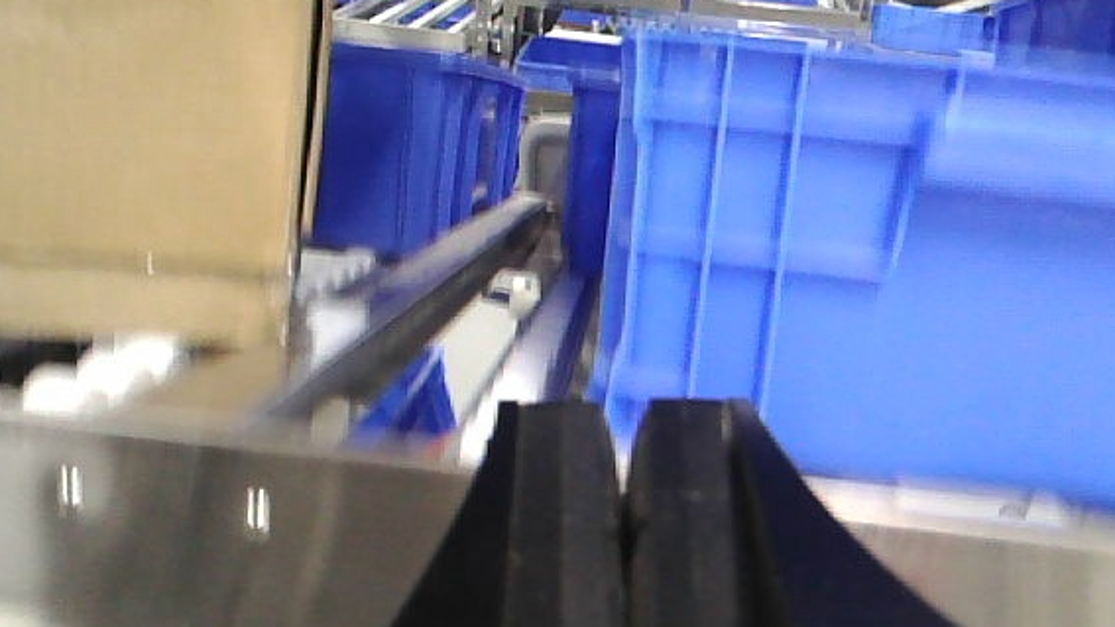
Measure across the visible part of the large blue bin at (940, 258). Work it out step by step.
Real size: about 15.4 cm
Edge pixels: (916, 476), (963, 62)
Apparent size = sqrt((963 - 916)^2 + (476 - 62)^2) = 417 px
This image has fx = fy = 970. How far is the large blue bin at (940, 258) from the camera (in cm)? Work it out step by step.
Distance = focal length * real size / apparent size = 970 * 15.4 / 417 = 35.8 cm
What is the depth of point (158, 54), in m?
0.437
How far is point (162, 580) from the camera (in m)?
0.295
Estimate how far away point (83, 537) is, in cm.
29.2
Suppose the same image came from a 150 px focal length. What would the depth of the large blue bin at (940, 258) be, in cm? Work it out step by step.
Distance = focal length * real size / apparent size = 150 * 15.4 / 417 = 5.5 cm
